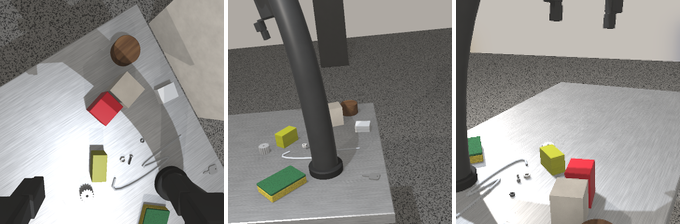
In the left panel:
In the direction the gripper is pointing, how far off is the block at 104,108 in m?
0.249

remaining gripper advance to the bolt in m?
0.313

Determine the left-right offset of the gear from the fingertips. I need it in m.
left: 0.046

In the wrist camera's image, what's the vertical gap between the cylinder and the gripper's pointing direction in m?
up: 0.143

What is the remaining forward travel for the fingers to reach the cylinder in m?
0.304

aim check on the block at 104,108, tolerance 0.01 metres
no

whats the distance to the nut at 124,160 from the gripper fingers
I need it in m.
0.336

